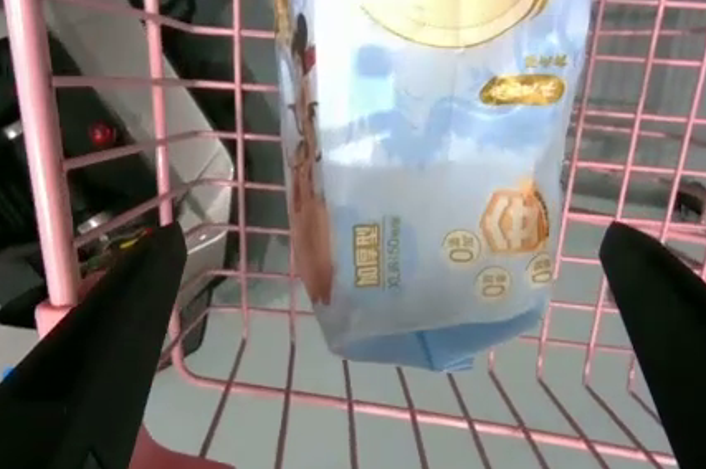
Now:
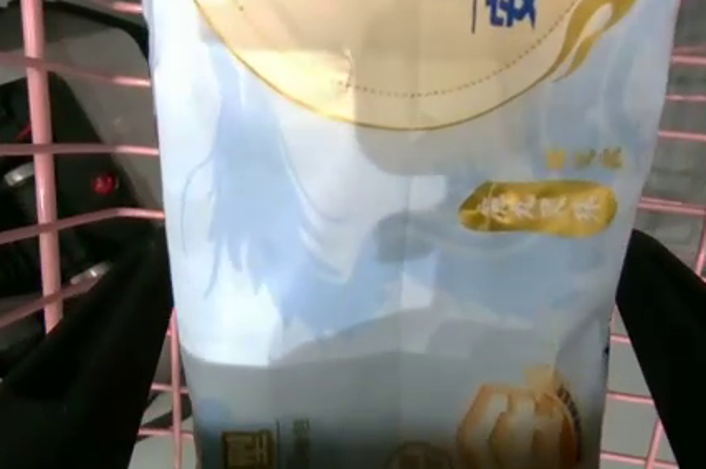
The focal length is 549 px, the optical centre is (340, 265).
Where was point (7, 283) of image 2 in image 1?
[11, 236]
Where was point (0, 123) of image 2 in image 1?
out of view
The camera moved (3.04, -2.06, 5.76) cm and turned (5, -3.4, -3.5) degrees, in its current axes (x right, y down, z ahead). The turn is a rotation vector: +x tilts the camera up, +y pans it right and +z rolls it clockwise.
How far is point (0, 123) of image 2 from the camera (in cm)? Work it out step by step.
Same point in image 1: out of view, so can't triangulate
Estimated depth: about 63.5 cm
